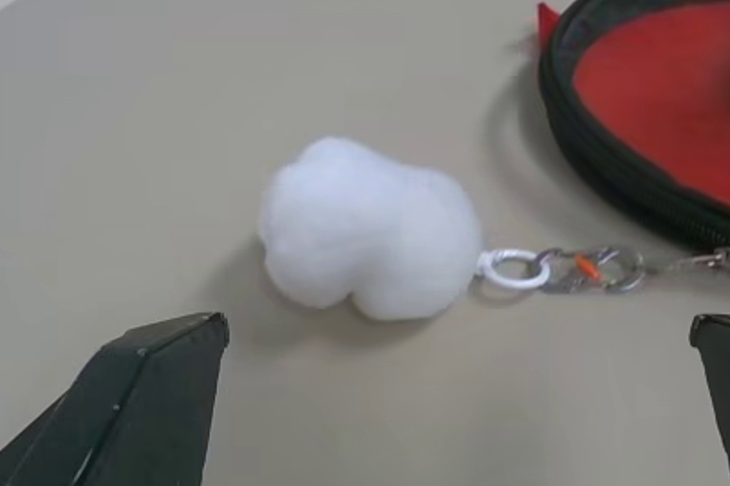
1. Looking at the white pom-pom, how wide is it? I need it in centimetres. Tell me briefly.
Maybe 3.8 centimetres.
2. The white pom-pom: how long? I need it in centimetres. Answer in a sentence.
I make the white pom-pom about 5.9 centimetres.
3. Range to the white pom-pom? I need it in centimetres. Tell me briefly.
Depth: 17.8 centimetres.
